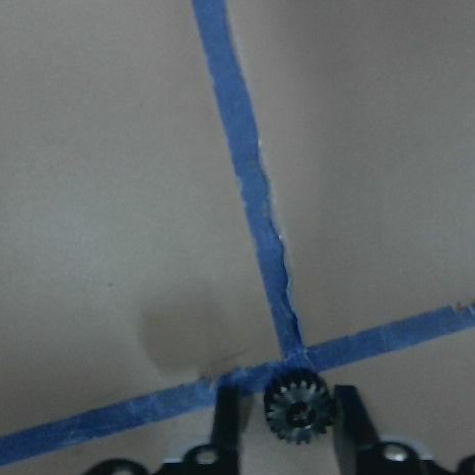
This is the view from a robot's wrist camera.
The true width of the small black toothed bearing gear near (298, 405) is 2.2 cm.
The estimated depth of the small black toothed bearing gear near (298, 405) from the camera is 15.4 cm.
